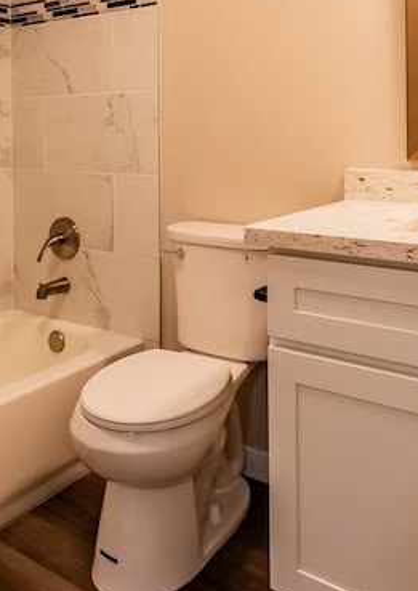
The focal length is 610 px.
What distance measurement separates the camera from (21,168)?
2591mm

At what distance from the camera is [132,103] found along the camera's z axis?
2.20 m

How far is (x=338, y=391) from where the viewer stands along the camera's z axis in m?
1.36

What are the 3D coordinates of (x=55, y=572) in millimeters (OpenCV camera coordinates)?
(-410, 690, 1824)

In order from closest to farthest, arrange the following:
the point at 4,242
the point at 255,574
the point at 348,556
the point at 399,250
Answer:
1. the point at 399,250
2. the point at 348,556
3. the point at 255,574
4. the point at 4,242

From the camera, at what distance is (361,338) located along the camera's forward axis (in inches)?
51.1

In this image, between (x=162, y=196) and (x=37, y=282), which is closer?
(x=162, y=196)

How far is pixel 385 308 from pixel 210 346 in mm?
823

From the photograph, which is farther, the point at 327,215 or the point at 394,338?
the point at 327,215

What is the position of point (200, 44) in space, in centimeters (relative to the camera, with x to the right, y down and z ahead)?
(-3, -87, 200)

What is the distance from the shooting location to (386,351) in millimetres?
1275

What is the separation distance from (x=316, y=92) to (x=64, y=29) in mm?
1122

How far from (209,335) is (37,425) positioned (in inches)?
23.3

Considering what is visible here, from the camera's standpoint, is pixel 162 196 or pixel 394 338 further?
pixel 162 196

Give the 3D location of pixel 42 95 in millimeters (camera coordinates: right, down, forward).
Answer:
(-703, -840, 2436)

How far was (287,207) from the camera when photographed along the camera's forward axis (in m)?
2.00

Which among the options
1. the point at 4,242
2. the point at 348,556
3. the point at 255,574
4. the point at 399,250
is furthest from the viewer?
the point at 4,242

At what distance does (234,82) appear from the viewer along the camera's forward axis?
1.98m

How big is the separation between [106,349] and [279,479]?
37.9 inches

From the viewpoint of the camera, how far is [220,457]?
205cm

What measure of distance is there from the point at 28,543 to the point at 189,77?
1510 millimetres

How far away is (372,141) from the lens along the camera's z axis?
1782 mm

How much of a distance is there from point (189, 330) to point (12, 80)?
4.56 ft
